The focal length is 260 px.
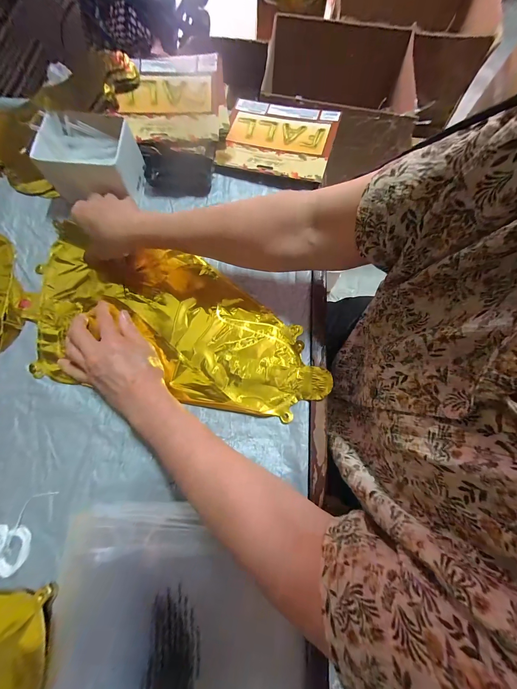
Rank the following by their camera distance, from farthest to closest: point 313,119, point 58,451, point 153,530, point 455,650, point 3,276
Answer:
point 313,119 > point 3,276 > point 58,451 > point 153,530 > point 455,650

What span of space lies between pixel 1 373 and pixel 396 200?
0.507 metres

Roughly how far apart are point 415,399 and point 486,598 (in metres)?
0.125

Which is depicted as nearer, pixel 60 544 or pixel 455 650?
pixel 455 650

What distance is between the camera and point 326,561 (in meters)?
0.194

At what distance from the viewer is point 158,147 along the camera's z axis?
0.429 meters

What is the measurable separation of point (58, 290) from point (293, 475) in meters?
0.424

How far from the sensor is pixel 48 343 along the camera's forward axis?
0.370m

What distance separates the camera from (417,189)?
199mm

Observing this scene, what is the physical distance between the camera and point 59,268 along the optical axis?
40.3cm

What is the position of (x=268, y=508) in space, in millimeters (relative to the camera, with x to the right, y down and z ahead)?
(9, 148, 237)

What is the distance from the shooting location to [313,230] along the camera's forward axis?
279mm

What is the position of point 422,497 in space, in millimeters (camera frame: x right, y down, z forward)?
(129, 120, 207)

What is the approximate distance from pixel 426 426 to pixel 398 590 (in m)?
0.110

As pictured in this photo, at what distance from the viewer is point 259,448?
330mm

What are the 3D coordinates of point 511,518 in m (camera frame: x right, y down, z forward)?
(0.144, 0.099, 0.150)

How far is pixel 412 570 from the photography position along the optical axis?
0.167 meters

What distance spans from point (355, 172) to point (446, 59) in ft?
1.977

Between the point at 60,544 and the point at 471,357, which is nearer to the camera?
the point at 471,357

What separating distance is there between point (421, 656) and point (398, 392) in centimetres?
16.4

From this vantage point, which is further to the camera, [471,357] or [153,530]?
[153,530]

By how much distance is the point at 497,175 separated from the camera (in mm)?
167

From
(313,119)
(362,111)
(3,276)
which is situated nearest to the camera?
(3,276)
